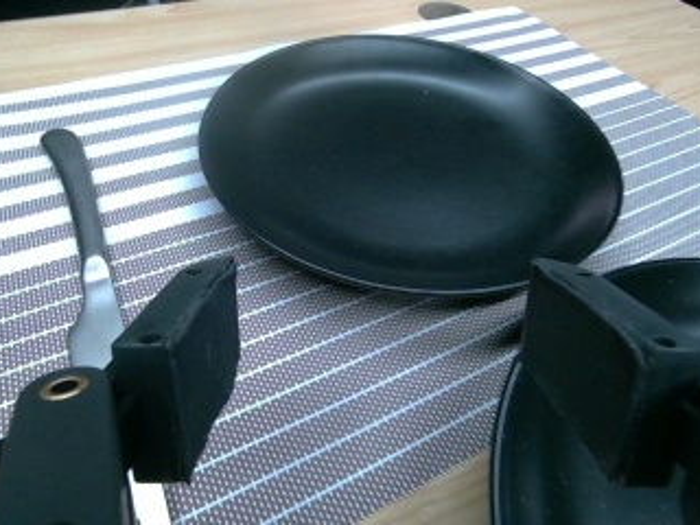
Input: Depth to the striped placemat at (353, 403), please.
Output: About 0.177 m
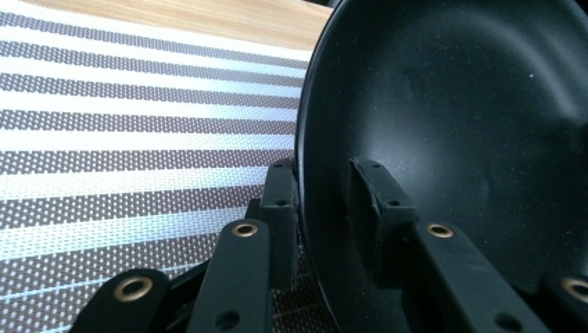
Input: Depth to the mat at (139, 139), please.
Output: About 0.139 m
